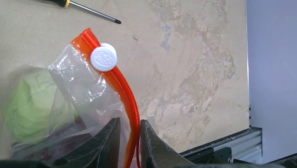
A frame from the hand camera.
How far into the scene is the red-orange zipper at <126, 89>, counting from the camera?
12.2 cm.

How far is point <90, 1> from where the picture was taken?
33.7 cm.

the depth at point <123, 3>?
37.8 cm.

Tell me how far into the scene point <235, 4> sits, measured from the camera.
61.3 cm.

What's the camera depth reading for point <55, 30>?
30.2 cm.

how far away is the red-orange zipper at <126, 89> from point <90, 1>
27.2 cm.

